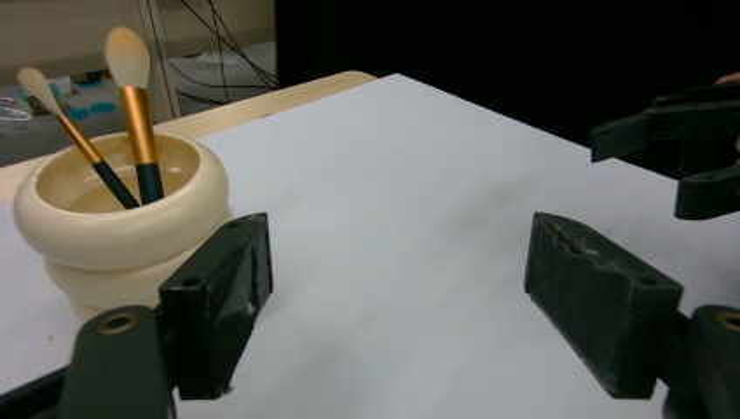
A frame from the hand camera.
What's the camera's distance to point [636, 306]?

0.065 m

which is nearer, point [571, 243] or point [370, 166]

Point [571, 243]

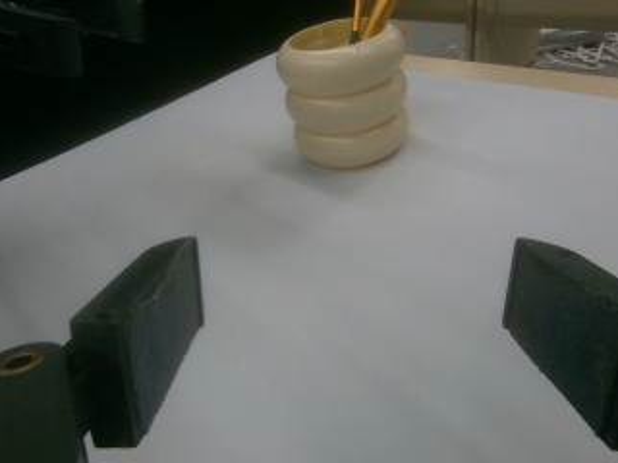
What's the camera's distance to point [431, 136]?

0.374 m

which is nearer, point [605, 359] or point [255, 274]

Point [605, 359]

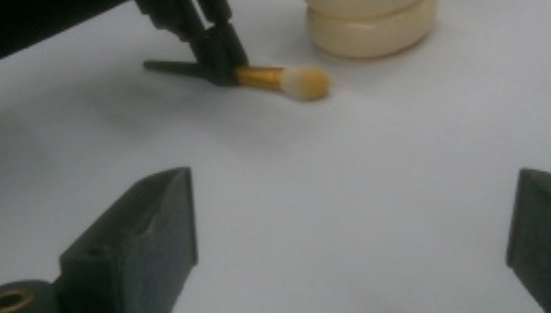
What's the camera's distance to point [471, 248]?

0.202 m

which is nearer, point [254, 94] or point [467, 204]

Point [467, 204]

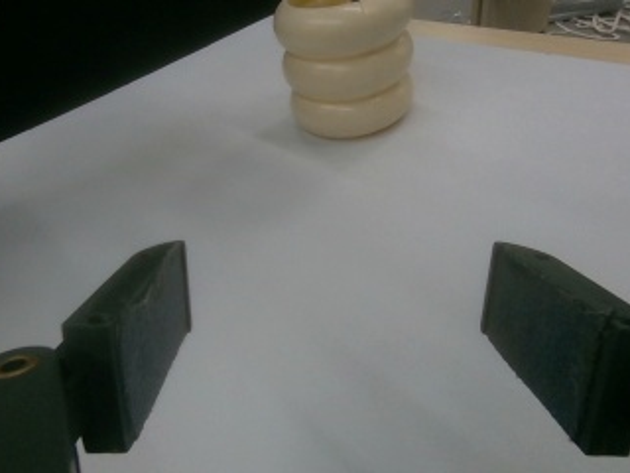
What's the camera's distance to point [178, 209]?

0.309 m

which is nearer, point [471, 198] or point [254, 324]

Point [254, 324]

